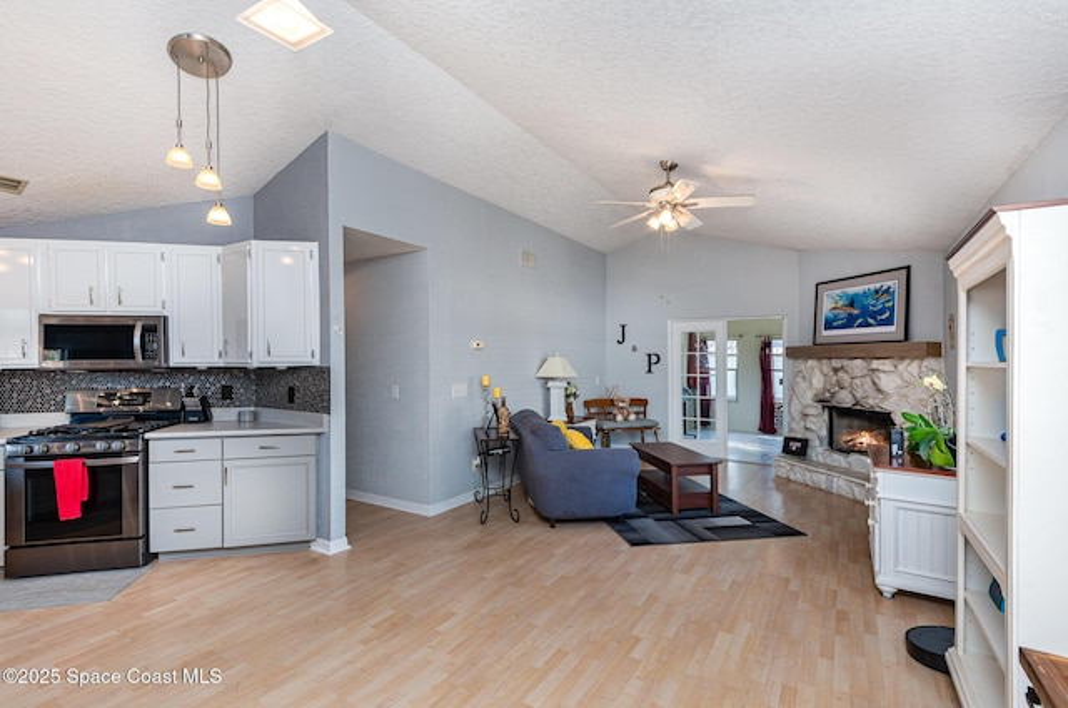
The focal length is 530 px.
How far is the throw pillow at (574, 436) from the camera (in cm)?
483.0
